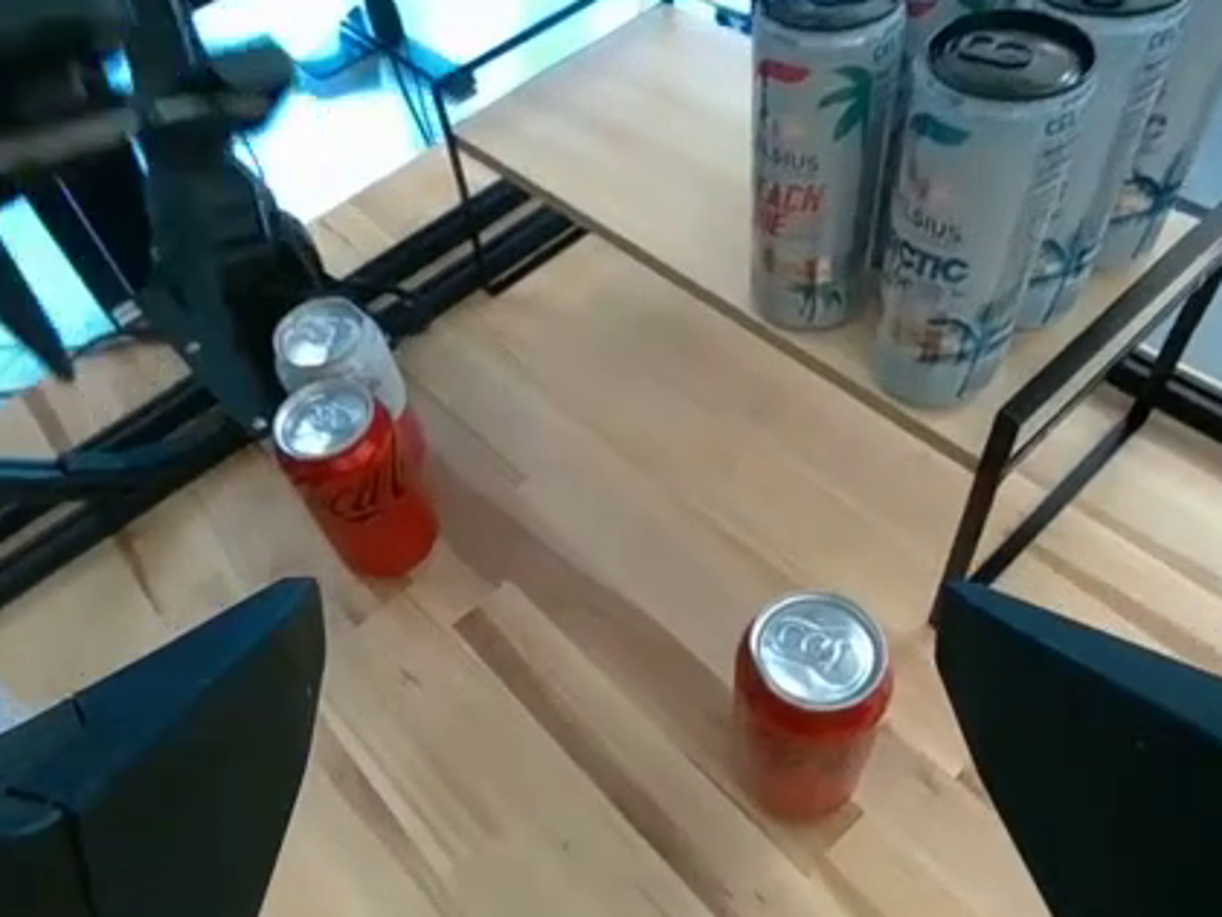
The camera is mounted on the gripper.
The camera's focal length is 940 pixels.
The span of the red can @ (811, 657) from edge to edge is 5.9cm.
Measured along its longest side, the tall silver printed beverage can @ (1008, 62) is about 16.0cm.
distance from the red can @ (811, 657) to the tall silver printed beverage can @ (1008, 62) is roughly 22.9cm
The tall silver printed beverage can @ (1008, 62) is roughly 5.4cm across.
